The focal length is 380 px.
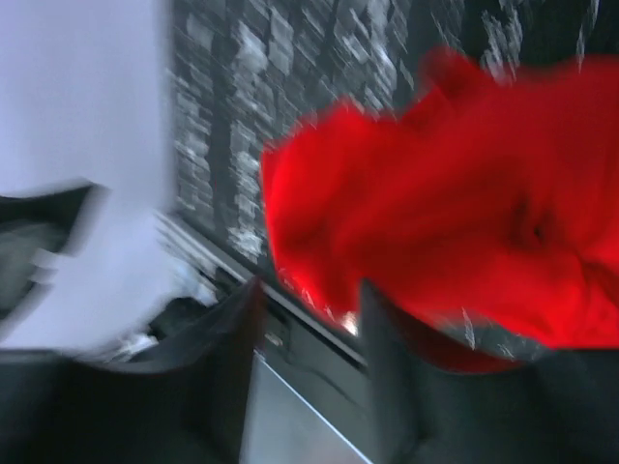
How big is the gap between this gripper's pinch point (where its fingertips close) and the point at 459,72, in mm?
238

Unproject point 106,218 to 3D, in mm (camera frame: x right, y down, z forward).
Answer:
(-386, -32, 704)

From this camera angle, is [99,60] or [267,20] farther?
[99,60]

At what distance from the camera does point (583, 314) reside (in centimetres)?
22.1

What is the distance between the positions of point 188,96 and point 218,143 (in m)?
0.110

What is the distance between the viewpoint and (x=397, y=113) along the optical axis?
1.145ft

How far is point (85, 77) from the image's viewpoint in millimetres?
589

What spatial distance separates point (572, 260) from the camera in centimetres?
22.4

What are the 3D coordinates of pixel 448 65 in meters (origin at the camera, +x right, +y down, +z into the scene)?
(0.109, -0.138, 0.304)

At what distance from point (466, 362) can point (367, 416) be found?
45.5 centimetres

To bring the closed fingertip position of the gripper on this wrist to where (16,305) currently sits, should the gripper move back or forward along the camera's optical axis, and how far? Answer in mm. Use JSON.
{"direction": "forward", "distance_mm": 99}

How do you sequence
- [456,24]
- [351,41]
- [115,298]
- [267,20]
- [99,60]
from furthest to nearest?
[115,298] → [99,60] → [267,20] → [351,41] → [456,24]

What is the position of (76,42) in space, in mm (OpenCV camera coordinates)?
(-356, -292, 563)

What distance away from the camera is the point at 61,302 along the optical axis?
2.324 ft

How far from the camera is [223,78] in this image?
0.534 meters

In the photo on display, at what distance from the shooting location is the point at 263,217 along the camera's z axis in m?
0.540

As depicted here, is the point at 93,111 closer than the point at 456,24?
No

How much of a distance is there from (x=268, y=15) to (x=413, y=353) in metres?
0.467

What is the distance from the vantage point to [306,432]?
0.589 m

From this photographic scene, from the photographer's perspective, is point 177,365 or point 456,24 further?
point 456,24

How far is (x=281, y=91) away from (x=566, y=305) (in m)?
0.368

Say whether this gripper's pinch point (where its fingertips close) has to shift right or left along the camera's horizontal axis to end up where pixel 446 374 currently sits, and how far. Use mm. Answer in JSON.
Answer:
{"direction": "right", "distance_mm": 22}

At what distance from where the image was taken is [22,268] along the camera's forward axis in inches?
9.54

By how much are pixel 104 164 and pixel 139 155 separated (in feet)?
0.204

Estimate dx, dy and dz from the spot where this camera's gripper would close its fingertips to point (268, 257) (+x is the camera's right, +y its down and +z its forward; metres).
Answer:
(-0.064, 0.012, 0.405)

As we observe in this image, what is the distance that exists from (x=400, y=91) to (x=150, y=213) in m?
0.590

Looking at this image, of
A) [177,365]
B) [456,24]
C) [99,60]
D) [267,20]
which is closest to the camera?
[177,365]
